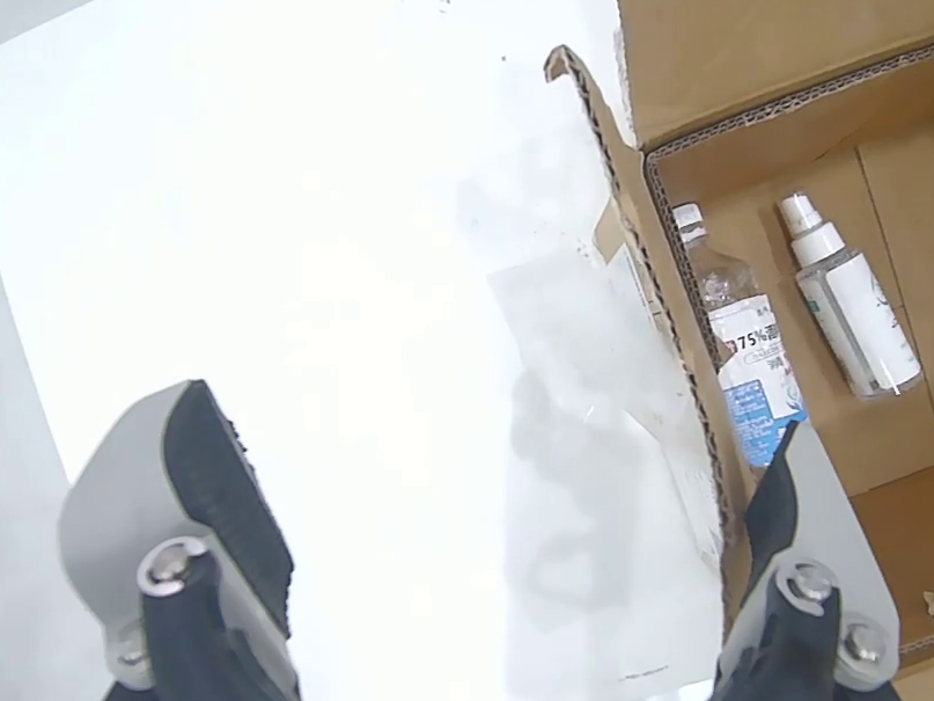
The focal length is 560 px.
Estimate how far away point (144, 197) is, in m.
0.384
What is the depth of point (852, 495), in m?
0.371
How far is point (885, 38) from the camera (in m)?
0.192
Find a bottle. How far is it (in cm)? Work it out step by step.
Pixel: (845, 298)
Edge pixels: (791, 194), (895, 394)
Span in the image = sqrt((895 - 791)^2 + (394 - 194)^2) = 225 px
Physical span: about 13.9 cm
Depth = focal length * physical span / span in the image = 560 * 13.9 / 225 = 34.6 cm
